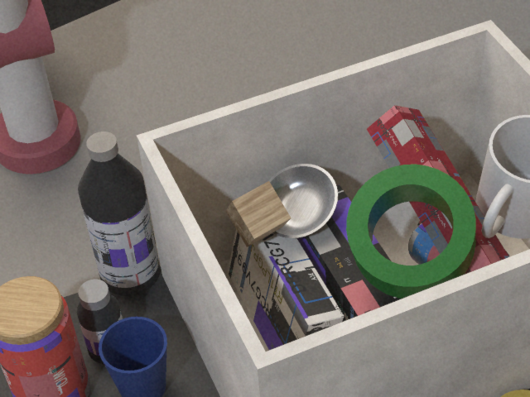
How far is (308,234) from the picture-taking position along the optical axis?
3.561 feet

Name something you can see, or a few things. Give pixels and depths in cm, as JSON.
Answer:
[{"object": "bowl", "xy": [305, 198], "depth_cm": 112.5}, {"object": "cup", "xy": [134, 353], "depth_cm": 111.1}]

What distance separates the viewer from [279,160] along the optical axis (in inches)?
45.04

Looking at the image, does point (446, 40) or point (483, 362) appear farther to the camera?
point (446, 40)

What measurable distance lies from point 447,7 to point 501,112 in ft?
1.296

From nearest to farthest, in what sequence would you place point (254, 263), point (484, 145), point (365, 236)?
point (365, 236)
point (254, 263)
point (484, 145)

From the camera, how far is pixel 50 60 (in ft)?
4.866

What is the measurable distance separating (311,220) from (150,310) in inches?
8.41

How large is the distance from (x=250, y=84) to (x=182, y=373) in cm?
45.7

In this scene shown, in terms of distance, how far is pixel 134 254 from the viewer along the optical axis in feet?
3.776

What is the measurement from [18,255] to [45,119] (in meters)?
0.175

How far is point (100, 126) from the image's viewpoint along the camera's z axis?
1388 mm

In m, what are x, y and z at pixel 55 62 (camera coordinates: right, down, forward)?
(-0.287, -0.187, 1.480)

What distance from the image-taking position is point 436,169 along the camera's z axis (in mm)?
973

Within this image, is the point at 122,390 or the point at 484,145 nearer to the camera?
the point at 122,390

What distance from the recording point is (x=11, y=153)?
4.311 ft

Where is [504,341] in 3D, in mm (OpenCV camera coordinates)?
(223, 133, 1003)

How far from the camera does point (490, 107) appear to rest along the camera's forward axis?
1.188 meters
